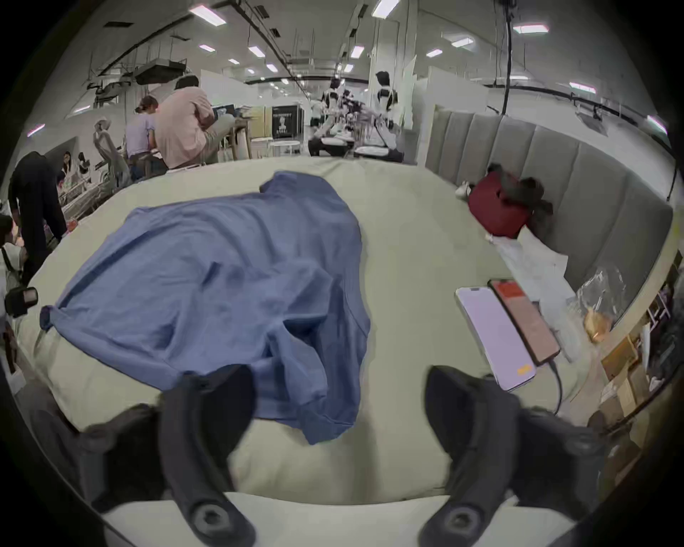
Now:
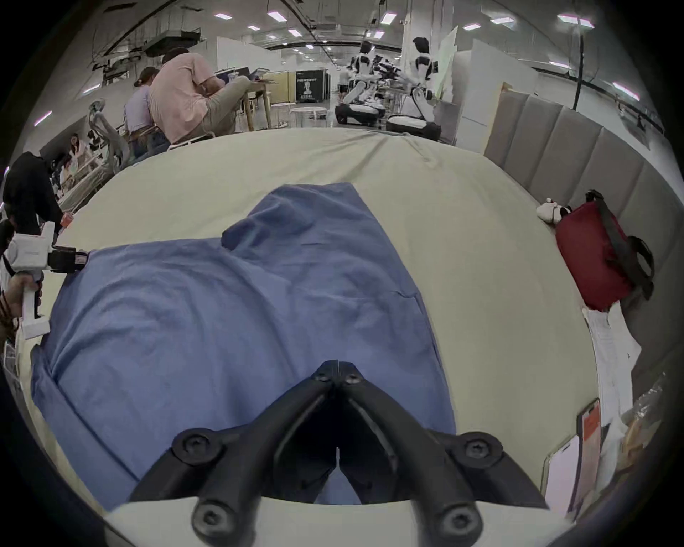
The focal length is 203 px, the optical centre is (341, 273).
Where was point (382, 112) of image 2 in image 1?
[351, 144]
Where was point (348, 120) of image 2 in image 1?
[320, 152]
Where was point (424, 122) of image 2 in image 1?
[387, 149]
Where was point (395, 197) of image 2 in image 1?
[344, 188]
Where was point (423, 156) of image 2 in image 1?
[366, 169]
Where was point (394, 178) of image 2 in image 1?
[345, 181]
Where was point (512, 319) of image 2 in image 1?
[409, 227]
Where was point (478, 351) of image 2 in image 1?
[383, 233]
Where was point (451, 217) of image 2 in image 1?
[377, 195]
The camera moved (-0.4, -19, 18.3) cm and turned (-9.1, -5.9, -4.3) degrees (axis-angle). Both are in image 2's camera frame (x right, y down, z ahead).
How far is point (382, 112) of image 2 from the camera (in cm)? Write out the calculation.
In image 1: (351, 144)
Lens distortion: too large to triangulate
Estimated depth ≈ 266.1 cm
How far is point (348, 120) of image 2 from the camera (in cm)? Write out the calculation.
In image 1: (320, 152)
Lens distortion: too large to triangulate
Estimated depth ≈ 261.9 cm
